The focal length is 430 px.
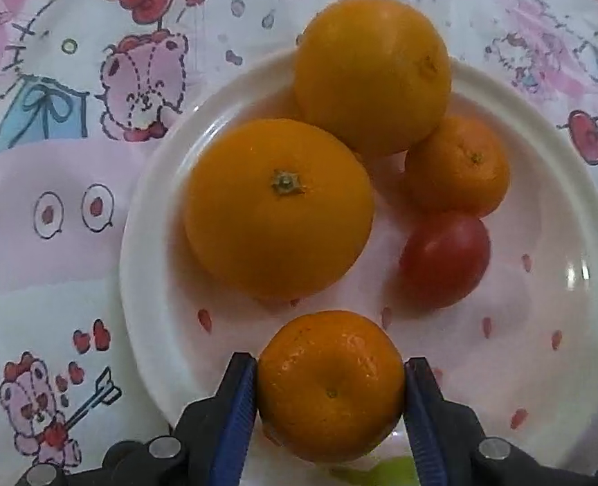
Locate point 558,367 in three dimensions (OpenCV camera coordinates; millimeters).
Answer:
(104, 50, 144)

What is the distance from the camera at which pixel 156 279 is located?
0.142m

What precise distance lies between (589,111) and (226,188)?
19.8 cm

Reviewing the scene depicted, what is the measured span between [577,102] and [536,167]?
0.208 feet

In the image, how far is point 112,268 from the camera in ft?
0.494

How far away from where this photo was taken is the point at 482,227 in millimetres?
148

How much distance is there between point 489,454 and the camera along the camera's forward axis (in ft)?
0.228

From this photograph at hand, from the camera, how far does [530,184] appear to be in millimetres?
174

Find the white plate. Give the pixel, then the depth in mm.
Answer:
[588,231], 157 mm

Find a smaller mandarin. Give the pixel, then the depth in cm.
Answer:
(457, 165), 15.3 cm

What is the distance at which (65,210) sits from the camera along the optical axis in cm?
15.2

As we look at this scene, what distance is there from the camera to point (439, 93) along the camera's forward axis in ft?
0.469

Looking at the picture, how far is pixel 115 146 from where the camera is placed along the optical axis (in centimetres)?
16.5

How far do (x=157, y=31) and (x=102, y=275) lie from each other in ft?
0.394

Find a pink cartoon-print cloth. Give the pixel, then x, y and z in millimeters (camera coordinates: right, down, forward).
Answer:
(0, 203), at (-126, -18, 147)

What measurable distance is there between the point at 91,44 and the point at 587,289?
25.6 centimetres

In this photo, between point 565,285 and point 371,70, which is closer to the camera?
point 371,70

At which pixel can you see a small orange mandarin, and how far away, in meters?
[330,383], 0.102 meters

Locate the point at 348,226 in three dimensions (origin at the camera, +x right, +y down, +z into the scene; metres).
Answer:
(0.015, -0.005, 0.129)

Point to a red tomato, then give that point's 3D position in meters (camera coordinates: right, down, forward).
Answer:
(444, 252), at (0.052, 0.003, 0.145)

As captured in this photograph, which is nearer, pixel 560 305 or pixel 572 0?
pixel 560 305

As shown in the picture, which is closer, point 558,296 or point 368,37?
point 368,37
